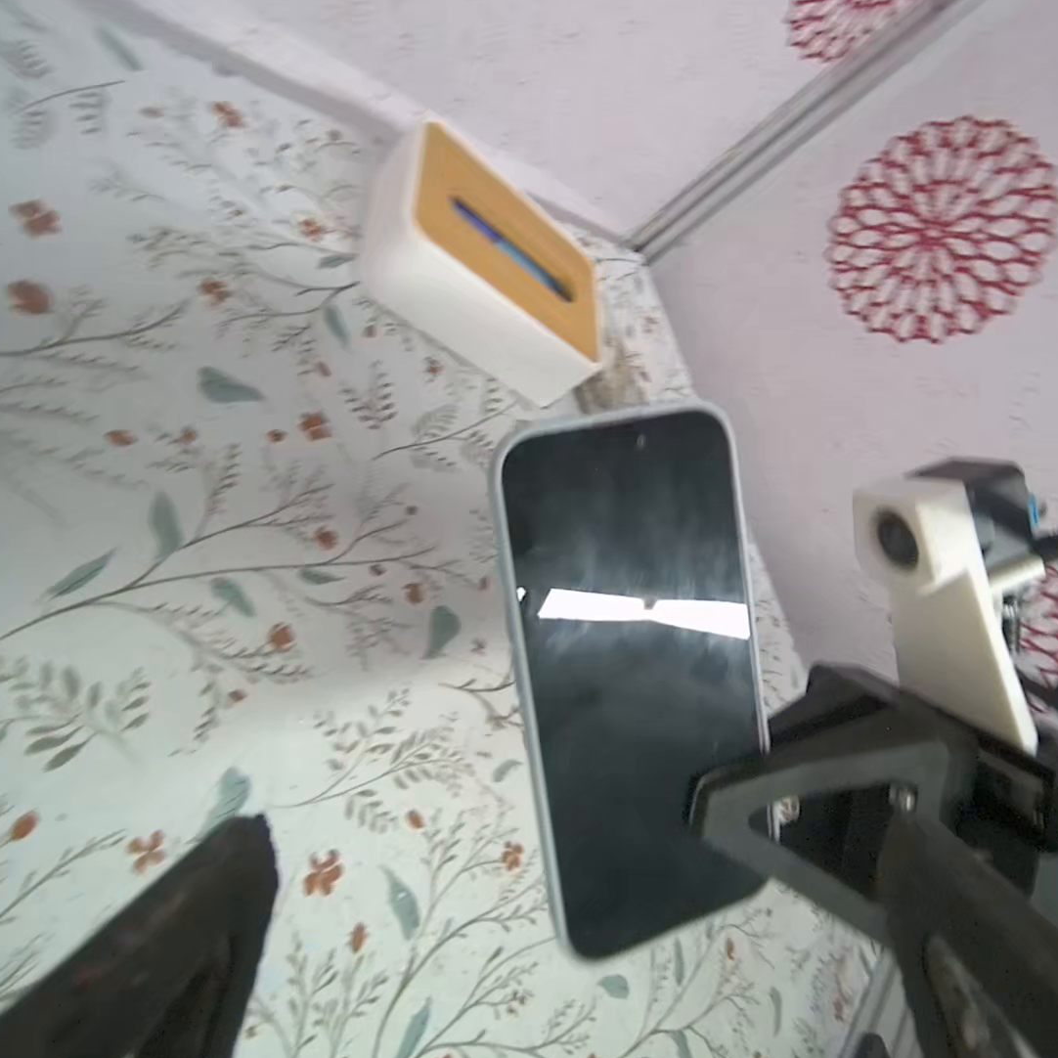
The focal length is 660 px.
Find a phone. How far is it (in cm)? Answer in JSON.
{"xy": [610, 490], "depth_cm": 18.4}
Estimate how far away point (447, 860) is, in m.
0.318
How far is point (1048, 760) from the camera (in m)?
0.200
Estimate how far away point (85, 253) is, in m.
0.302
